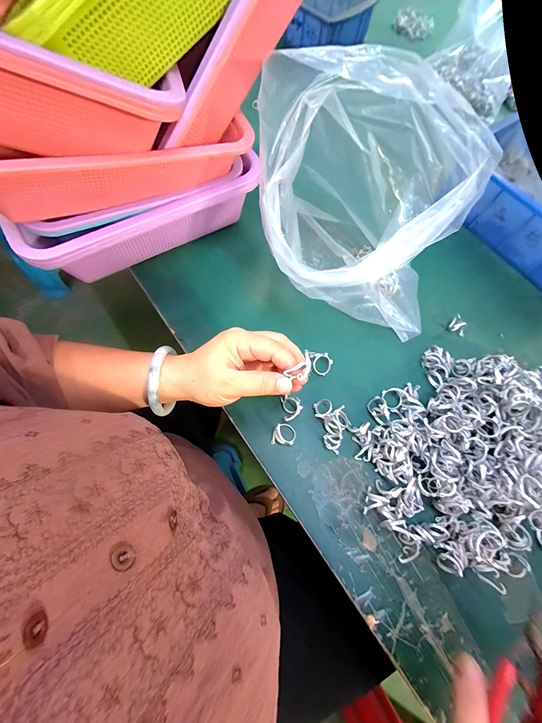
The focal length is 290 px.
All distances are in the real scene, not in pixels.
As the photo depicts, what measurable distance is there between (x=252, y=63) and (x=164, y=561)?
44.8cm

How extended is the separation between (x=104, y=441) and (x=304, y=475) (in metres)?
0.21

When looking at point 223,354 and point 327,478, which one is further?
point 327,478

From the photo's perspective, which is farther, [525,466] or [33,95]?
[525,466]

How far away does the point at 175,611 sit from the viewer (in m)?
0.17

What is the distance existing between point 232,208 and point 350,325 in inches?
8.98

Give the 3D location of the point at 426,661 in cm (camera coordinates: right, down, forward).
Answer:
(14.5, 27.9, 26.9)

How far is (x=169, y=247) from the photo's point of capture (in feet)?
1.35

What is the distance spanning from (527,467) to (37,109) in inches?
20.84

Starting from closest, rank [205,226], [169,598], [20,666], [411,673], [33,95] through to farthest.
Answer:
[20,666] → [169,598] → [33,95] → [411,673] → [205,226]

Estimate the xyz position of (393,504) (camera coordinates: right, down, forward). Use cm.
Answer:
(13.3, 15.6, 31.6)

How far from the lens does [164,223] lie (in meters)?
0.34

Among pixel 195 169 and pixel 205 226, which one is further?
pixel 205 226

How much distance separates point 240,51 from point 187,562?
43.4 centimetres

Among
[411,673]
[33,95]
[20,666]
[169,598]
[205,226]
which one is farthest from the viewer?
[205,226]

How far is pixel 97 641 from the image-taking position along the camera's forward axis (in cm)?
14.0

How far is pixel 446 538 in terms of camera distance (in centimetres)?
29.8

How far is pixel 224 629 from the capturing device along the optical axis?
17.7 cm

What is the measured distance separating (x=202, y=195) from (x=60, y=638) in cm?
39.0

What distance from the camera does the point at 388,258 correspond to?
28.0cm

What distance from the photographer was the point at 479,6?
0.56 metres

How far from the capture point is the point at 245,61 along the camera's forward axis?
0.29 meters

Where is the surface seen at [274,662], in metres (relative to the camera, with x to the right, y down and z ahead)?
(0.002, 0.193, 0.186)
